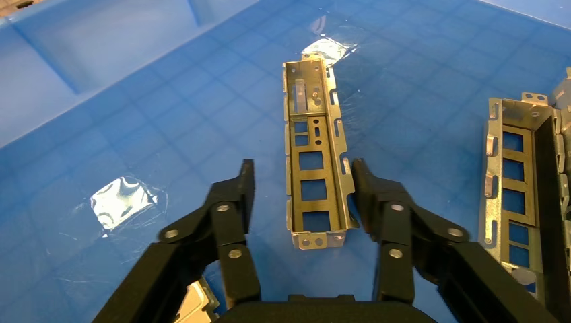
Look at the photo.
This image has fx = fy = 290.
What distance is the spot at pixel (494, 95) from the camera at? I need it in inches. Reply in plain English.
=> Looking through the camera, the spot at pixel (494, 95) is about 8.3 in away.
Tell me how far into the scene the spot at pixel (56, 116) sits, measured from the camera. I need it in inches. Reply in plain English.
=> From where the picture was taken, the spot at pixel (56, 116) is about 9.6 in away.
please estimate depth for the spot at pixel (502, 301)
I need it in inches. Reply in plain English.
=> The range from the camera to the spot at pixel (502, 301) is 3.0 in.
